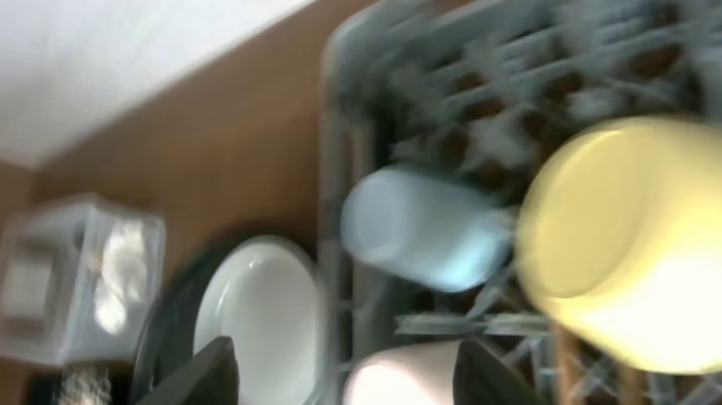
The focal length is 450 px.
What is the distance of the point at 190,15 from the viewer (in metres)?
0.55

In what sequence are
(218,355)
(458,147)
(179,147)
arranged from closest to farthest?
1. (218,355)
2. (458,147)
3. (179,147)

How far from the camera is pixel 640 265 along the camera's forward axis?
0.17 metres

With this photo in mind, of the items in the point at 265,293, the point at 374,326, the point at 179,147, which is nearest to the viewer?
the point at 374,326

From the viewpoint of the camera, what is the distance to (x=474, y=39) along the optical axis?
0.34 m

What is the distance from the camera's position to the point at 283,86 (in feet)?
1.72

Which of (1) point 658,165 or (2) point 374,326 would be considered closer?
(1) point 658,165

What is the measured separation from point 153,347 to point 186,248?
126 millimetres

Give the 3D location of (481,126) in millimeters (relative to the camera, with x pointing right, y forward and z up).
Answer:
(90, 344, 57)

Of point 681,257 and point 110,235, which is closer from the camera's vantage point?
point 681,257

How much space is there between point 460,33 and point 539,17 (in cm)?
5.5

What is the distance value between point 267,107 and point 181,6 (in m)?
0.16

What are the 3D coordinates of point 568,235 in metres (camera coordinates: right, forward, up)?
(0.097, 0.217, -0.015)

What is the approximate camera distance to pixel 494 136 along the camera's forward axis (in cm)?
33.5

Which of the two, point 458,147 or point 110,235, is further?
point 110,235

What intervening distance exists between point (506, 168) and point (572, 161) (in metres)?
0.10

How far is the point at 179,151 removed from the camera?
0.63m

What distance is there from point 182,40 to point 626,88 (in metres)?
0.53

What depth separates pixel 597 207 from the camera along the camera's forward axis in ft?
0.67

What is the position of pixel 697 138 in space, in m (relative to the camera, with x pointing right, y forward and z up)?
(0.132, 0.182, 0.025)

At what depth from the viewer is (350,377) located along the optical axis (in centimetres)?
25.4

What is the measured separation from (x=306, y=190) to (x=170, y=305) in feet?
0.78

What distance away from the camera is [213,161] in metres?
0.57
